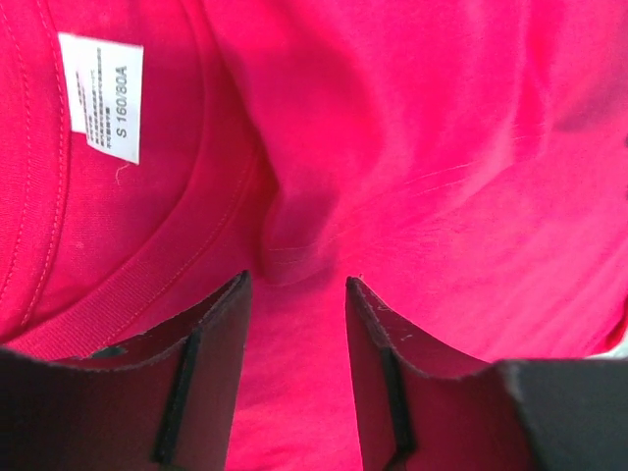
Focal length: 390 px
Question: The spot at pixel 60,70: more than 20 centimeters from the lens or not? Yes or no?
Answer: no

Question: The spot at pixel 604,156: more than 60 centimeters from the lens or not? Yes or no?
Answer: no

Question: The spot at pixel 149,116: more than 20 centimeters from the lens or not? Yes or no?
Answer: no

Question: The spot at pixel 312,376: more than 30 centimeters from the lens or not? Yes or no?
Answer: no

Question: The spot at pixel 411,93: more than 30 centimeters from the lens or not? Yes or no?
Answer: no

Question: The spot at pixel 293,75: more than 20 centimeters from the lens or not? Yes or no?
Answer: no

